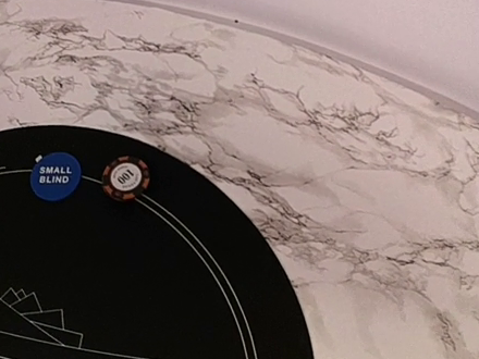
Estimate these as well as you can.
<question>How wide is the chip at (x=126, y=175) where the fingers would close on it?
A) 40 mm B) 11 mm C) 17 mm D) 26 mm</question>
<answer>A) 40 mm</answer>
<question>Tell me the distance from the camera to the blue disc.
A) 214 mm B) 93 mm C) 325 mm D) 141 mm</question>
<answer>C) 325 mm</answer>
